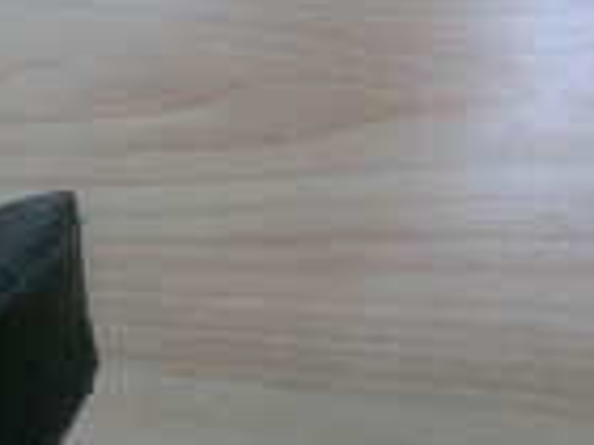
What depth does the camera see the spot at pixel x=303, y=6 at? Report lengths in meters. The camera is 0.242 meters from the spot at pixel x=303, y=6.
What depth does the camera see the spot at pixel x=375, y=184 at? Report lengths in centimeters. Maybe 18.9 centimeters.
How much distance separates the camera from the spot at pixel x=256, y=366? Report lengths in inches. 6.2 inches from the camera.
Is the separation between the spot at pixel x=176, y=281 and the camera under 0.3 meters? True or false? true
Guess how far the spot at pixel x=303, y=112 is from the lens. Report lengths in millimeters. About 208 millimeters from the camera.
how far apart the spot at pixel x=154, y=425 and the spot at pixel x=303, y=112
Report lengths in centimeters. About 8.5 centimeters.
